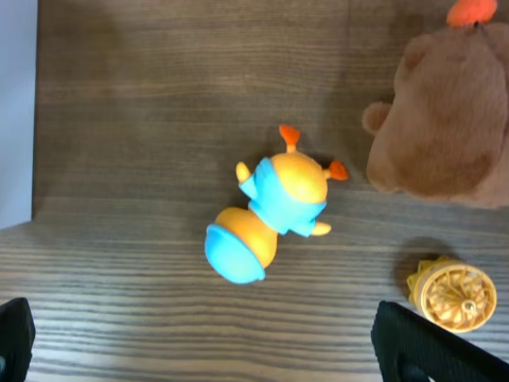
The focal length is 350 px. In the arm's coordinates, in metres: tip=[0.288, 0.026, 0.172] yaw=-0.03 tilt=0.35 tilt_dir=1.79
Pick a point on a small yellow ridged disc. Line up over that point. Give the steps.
Small yellow ridged disc: pixel (453, 290)
Where the gripper would land: (225, 221)
Error right in the image ≈ 0.161 m
Error up in the image ≈ -0.047 m
Image right, in the arm's axes = (cos(yaw), sin(yaw)) = (cos(-0.03), sin(-0.03)) = (1.000, -0.030)
Image up, in the arm's axes = (-sin(yaw), cos(yaw)) = (0.030, 1.000)
Move = error right × image right + error up × image up = 0.161 × (1.000, -0.030) + (-0.047) × (0.030, 1.000) = (0.160, -0.052) m
Target = tip + move = (0.288, 0.026) + (0.160, -0.052) = (0.448, -0.026) m
Distance to move = √(0.160² + (-0.052)²) = 0.168 m
Lined up already (within 0.02 m)? 0.168 ≥ 0.02, so no
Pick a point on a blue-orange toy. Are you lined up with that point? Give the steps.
Blue-orange toy: pixel (285, 187)
Where the gripper would land: (225, 221)
Error right in the image ≈ 0.039 m
Error up in the image ≈ 0.025 m
Image right, in the arm's axes = (cos(yaw), sin(yaw)) = (cos(-0.03), sin(-0.03)) = (1.000, -0.030)
Image up, in the arm's axes = (-sin(yaw), cos(yaw)) = (0.030, 1.000)
Move = error right × image right + error up × image up = 0.039 × (1.000, -0.030) + 0.025 × (0.030, 1.000) = (0.040, 0.024) m
Target = tip + move = (0.288, 0.026) + (0.040, 0.024) = (0.328, 0.050) m
Distance to move = √(0.040² + 0.024²) = 0.047 m
Lined up (within 0.02 m)? 0.047 ≥ 0.02, so no
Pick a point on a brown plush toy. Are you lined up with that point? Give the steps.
Brown plush toy: pixel (459, 153)
Where the gripper would land: (225, 221)
Error right in the image ≈ 0.127 m
Error up in the image ≈ 0.048 m
Image right, in the arm's axes = (cos(yaw), sin(yaw)) = (cos(-0.03), sin(-0.03)) = (1.000, -0.030)
Image up, in the arm's axes = (-sin(yaw), cos(yaw)) = (0.030, 1.000)
Move = error right × image right + error up × image up = 0.127 × (1.000, -0.030) + 0.048 × (0.030, 1.000) = (0.128, 0.044) m
Target = tip + move = (0.288, 0.026) + (0.128, 0.044) = (0.416, 0.070) m
Distance to move = √(0.128² + 0.044²) = 0.135 m
Lined up (within 0.02 m)? 0.135 ≥ 0.02, so no
